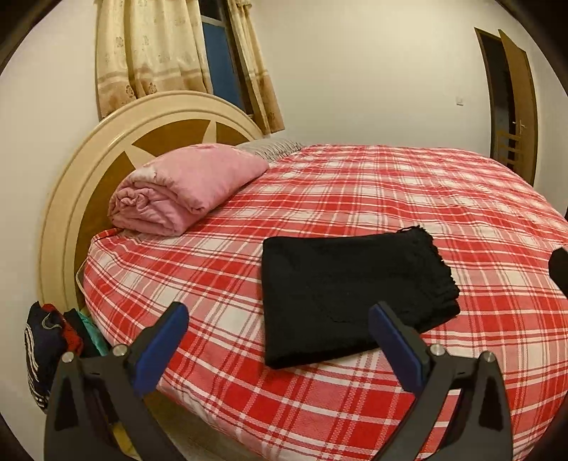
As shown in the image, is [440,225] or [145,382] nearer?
[145,382]

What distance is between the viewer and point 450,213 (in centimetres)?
42.6

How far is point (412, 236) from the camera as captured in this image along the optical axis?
11.95 inches

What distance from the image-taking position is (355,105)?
5.157ft

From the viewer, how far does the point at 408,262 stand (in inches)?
10.74

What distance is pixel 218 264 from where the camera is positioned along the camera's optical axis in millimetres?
415

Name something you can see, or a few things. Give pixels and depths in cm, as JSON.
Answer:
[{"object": "red plaid bedspread", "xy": [390, 191], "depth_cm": 57.4}, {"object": "headboard", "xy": [106, 152], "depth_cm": 62.0}]

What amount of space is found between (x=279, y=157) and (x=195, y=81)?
0.76 meters

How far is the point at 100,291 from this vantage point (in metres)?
0.41

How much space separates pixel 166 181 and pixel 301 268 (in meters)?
0.42

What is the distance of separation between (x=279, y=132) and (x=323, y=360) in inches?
73.51

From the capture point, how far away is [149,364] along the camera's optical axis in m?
0.07

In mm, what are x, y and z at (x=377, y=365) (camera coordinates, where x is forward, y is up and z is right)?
(203, -143, 116)

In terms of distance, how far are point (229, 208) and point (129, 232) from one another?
1.227ft

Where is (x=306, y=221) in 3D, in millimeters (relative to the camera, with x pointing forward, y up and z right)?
(500, 47, 67)

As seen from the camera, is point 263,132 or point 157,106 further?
point 263,132

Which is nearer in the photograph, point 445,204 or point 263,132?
point 445,204

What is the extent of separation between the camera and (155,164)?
0.54 m
